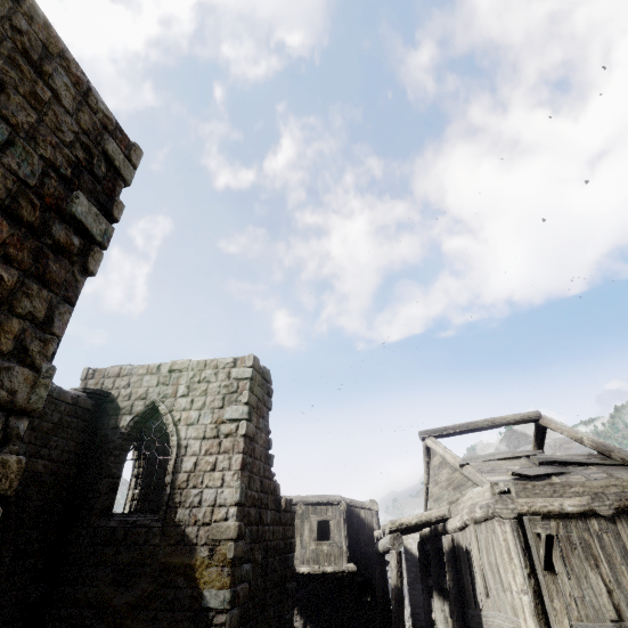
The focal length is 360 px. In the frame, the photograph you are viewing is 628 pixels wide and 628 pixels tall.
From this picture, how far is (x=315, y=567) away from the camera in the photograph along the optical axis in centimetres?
1787

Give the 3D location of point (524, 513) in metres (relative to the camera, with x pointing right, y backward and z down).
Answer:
(5.46, -9.57, 5.13)

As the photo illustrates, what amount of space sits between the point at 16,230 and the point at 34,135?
1.13 m

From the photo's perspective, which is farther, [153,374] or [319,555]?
[319,555]

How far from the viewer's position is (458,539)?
12.7m

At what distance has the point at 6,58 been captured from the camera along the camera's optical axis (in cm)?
360

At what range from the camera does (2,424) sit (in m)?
3.38

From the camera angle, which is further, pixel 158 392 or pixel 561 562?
pixel 158 392

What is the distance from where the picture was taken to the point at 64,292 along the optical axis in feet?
13.5

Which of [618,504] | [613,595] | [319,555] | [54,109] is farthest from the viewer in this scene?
[319,555]

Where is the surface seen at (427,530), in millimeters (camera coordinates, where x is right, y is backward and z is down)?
(4973, -16206, 9381)

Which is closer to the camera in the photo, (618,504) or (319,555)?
(618,504)

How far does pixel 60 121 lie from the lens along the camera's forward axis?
13.8 feet

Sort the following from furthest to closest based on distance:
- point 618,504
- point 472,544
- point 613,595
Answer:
point 472,544, point 618,504, point 613,595

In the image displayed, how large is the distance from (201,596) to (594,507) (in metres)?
9.99

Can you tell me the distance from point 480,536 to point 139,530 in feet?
31.0

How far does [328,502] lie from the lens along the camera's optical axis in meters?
19.7

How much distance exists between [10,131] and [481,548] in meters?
13.6

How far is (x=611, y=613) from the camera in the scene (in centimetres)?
831

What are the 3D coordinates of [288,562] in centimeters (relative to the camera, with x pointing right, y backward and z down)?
(-86, -1300, 856)

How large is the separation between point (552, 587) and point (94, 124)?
11.2m

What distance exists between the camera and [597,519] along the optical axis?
9.49 meters

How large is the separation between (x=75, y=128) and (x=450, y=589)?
15.9 meters
